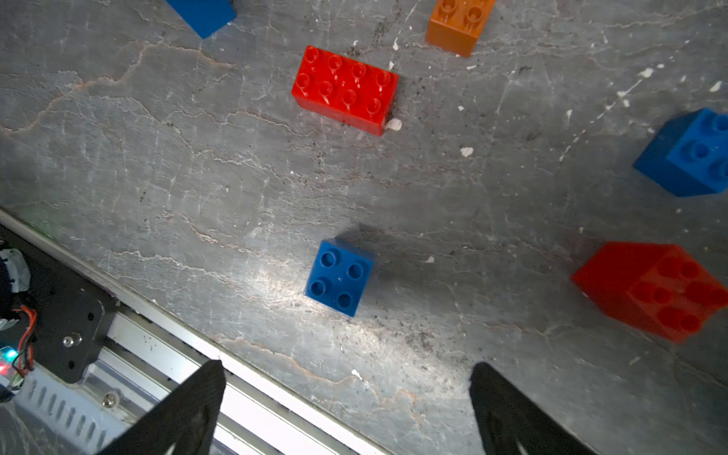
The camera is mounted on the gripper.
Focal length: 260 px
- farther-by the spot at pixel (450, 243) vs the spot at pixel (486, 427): 8.4 centimeters
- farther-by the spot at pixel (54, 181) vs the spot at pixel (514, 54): 4.9 centimeters
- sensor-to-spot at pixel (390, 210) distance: 17.7 centimeters
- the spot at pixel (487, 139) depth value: 16.8 centimeters
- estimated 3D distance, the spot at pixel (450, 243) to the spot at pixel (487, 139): 6.9 centimeters
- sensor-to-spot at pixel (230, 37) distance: 19.3 centimeters
